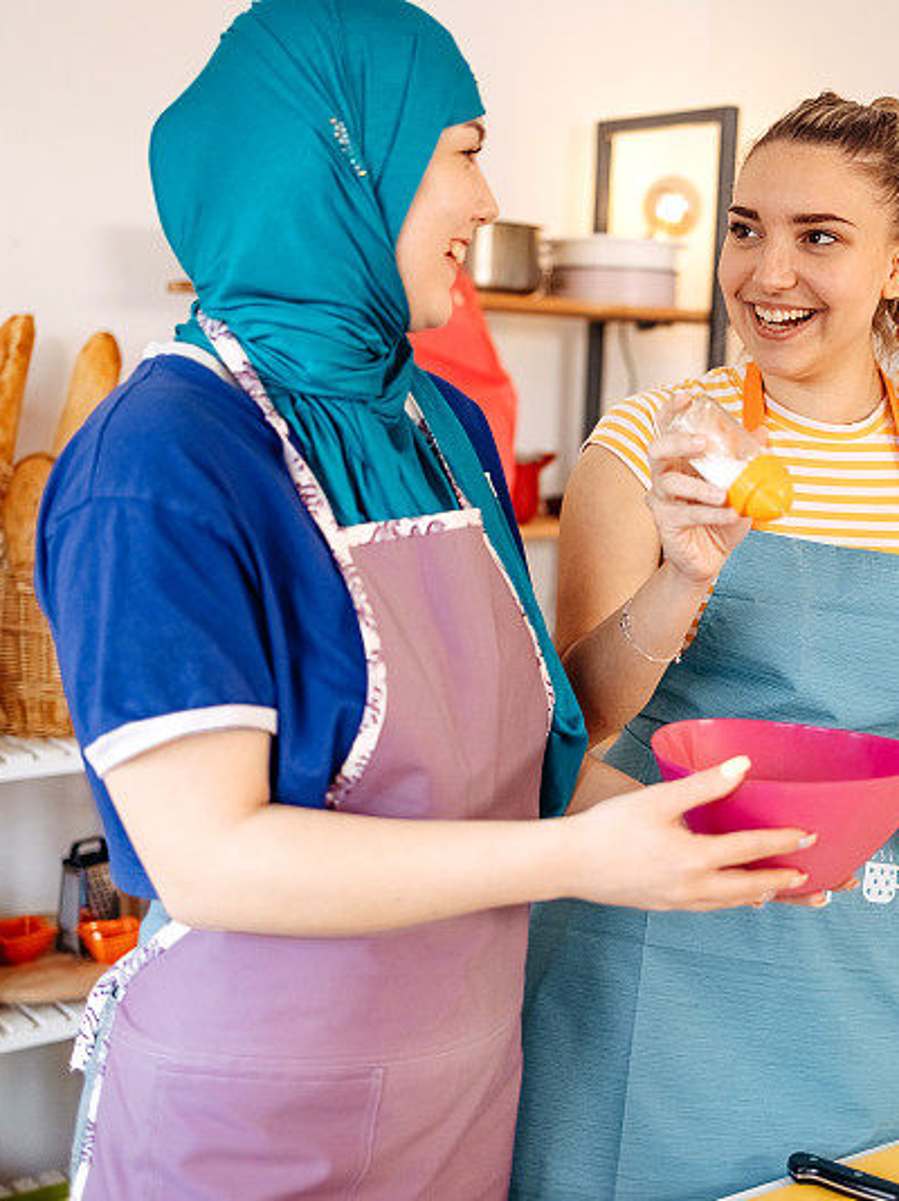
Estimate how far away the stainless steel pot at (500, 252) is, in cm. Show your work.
Edge pixels: (467, 258), (541, 258)
Actual size ≈ 13.7 cm
Size in pixels = 541 - 467 = 74 px
Focal length ≈ 1680 px
Depth = focal length · actual size / size in pixels = 1680 · 13.7 / 74 = 311.0 cm
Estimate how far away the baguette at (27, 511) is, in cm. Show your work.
Edge pixels: (36, 452), (11, 568)
Actual size ≈ 17.6 cm
Size in pixels = √((36 - 11)² + (568 - 452)²) = 119 px
Depth = focal length · actual size / size in pixels = 1680 · 17.6 / 119 = 248.5 cm
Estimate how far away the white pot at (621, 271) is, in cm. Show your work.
Edge pixels: (548, 268), (678, 274)
Actual size ≈ 25.5 cm
Size in pixels = √((678 - 548)² + (274 - 268)²) = 130 px
Depth = focal length · actual size / size in pixels = 1680 · 25.5 / 130 = 329.5 cm
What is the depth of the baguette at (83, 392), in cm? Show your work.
Edge pixels: (90, 335), (60, 452)
Actual size ≈ 18.7 cm
Size in pixels = √((90 - 60)² + (452 - 335)²) = 121 px
Depth = focal length · actual size / size in pixels = 1680 · 18.7 / 121 = 259.6 cm
